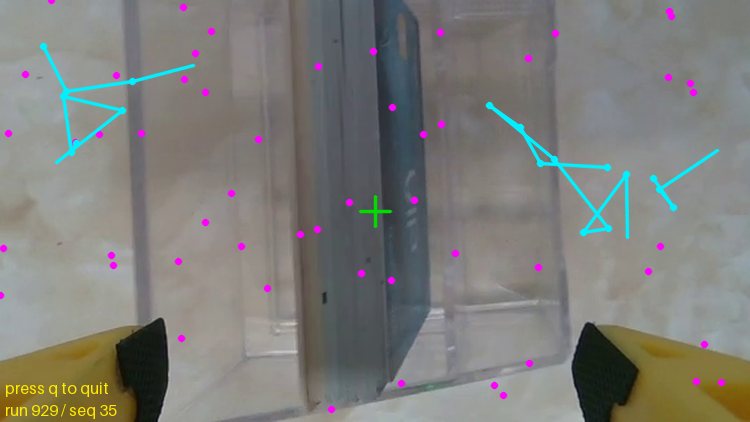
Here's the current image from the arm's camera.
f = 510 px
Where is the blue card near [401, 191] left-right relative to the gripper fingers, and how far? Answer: Close to 7 mm right.
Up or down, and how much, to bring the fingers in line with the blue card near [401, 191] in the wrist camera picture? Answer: Should be 16 mm up.
